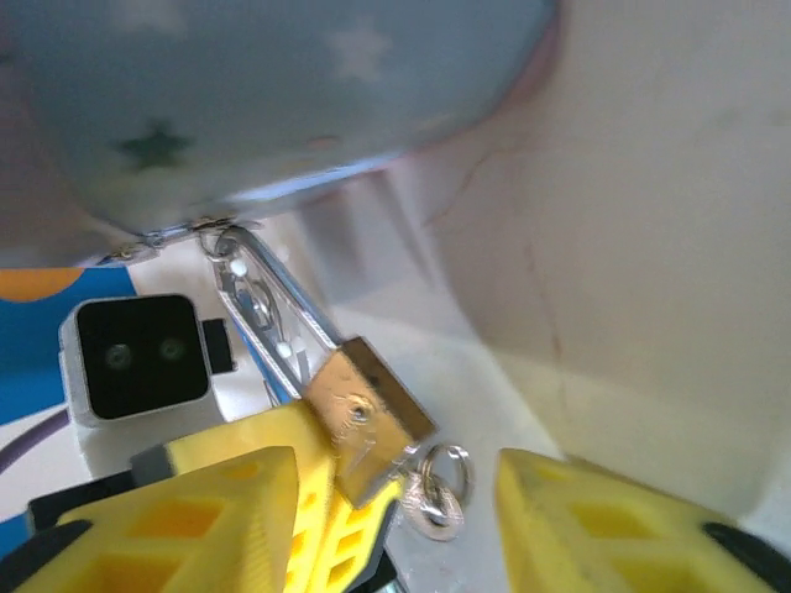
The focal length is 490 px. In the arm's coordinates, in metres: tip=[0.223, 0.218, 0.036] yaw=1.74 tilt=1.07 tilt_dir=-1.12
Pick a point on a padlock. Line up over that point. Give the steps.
Padlock: pixel (368, 420)
Going straight down, the gripper lands at: (411, 464)
Offset right in the picture: about -0.011 m
Offset up in the picture: about 0.004 m
Picture right, in the arm's axes = (cos(yaw), sin(yaw)) = (cos(1.74), sin(1.74)) = (-0.168, 0.986)
Picture up, in the arm's axes = (-sin(yaw), cos(yaw)) = (-0.986, -0.168)
Move = offset right * picture right + offset up * picture up = -0.011 * (-0.168, 0.986) + 0.004 * (-0.986, -0.168) = (-0.002, -0.012) m
Target = tip + move = (0.223, 0.218) + (-0.002, -0.012) = (0.221, 0.206) m
Length of the move = sqrt((-0.002)^2 + (-0.012)^2) = 0.012 m
Lined up before the move (within 0.02 m)? 0.012 < 0.02, so yes
